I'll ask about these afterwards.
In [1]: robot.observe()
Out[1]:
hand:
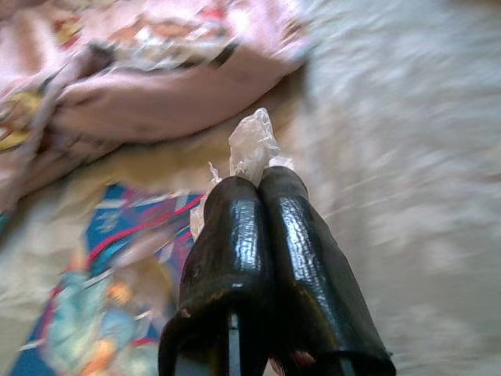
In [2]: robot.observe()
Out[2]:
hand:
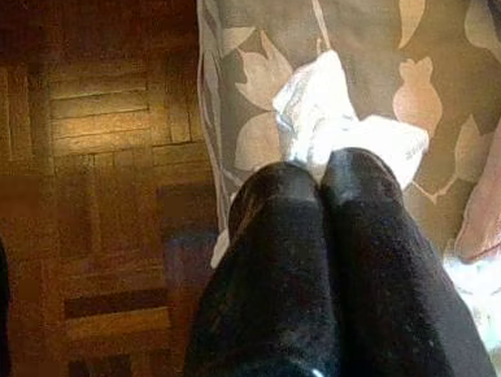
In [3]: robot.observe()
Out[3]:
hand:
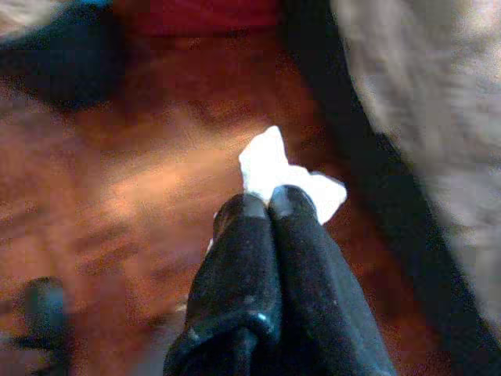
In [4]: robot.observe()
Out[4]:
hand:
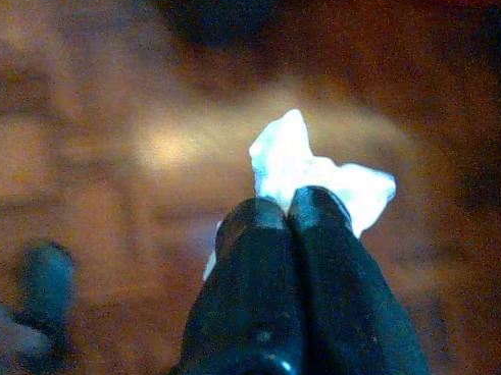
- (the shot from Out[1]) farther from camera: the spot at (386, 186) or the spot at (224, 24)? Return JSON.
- {"estimate": "spot at (224, 24)"}
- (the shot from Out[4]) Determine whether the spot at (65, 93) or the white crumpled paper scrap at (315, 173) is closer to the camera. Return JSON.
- {"estimate": "white crumpled paper scrap at (315, 173)"}
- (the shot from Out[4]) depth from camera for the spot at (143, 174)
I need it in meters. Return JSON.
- {"estimate_m": 0.635}
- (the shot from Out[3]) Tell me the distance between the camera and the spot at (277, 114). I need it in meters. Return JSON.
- {"estimate_m": 0.737}
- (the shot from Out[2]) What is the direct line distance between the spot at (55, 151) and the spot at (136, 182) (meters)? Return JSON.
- {"estimate_m": 0.109}
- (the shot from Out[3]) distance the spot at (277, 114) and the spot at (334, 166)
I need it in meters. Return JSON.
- {"estimate_m": 0.177}
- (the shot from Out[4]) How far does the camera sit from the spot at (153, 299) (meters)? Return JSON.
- {"estimate_m": 0.623}
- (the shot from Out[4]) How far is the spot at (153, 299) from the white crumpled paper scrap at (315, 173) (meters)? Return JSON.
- {"estimate_m": 0.566}
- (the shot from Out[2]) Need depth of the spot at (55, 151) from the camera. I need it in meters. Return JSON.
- {"estimate_m": 0.683}
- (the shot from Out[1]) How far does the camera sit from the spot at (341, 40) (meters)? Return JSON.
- {"estimate_m": 0.450}
